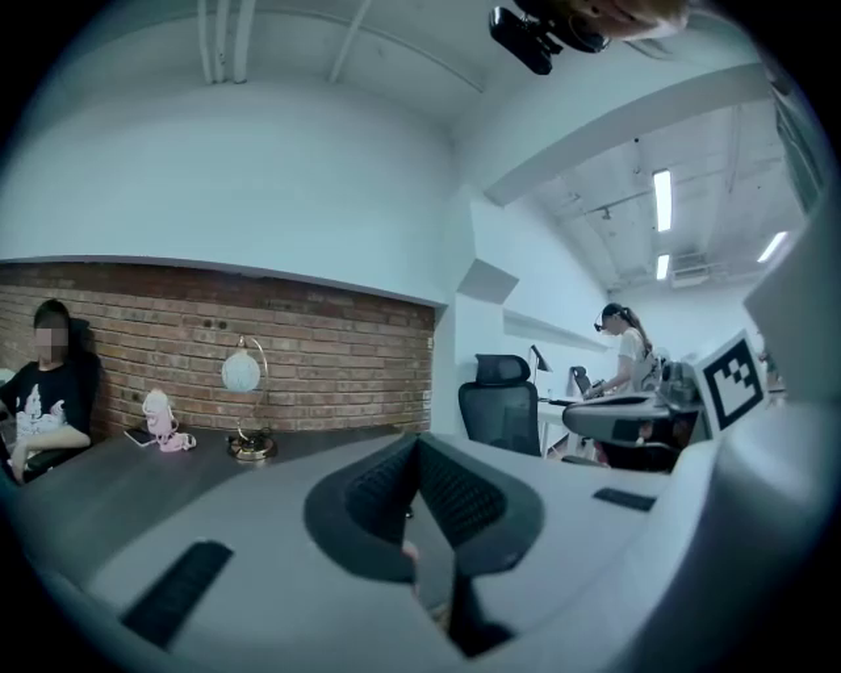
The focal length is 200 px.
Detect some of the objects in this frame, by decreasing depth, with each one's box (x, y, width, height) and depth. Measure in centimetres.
- black office chair: [570, 365, 21, 29]; 228.7 cm
- black office chair: [459, 355, 82, 102]; 90.9 cm
- gold table lamp: [222, 335, 55, 126]; 50.0 cm

